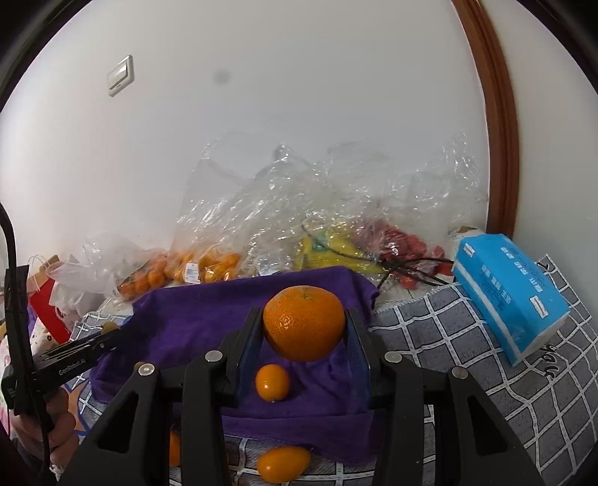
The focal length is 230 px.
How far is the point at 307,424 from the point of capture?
13.4 centimetres

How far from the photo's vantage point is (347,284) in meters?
0.270

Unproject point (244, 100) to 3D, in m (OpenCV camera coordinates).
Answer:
(-0.105, -0.276, 0.335)

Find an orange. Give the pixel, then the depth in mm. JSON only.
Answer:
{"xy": [304, 322], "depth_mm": 98}

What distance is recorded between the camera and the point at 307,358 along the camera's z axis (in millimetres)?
99

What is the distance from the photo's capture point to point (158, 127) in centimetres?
35.2

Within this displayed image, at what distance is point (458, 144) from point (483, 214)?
0.713 ft

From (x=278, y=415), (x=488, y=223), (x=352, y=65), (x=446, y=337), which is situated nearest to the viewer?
(x=278, y=415)

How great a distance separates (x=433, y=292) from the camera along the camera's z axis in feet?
0.815

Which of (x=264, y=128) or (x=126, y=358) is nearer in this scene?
(x=126, y=358)

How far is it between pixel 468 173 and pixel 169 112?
0.555m

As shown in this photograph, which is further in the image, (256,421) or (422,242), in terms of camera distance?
(422,242)

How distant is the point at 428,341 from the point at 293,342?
0.595 feet

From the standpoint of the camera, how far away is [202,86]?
31.8cm

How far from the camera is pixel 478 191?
0.947ft

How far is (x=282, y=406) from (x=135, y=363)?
225 mm

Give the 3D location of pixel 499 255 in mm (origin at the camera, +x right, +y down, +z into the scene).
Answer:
(220, 1, 189)

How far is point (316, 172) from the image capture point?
255 millimetres
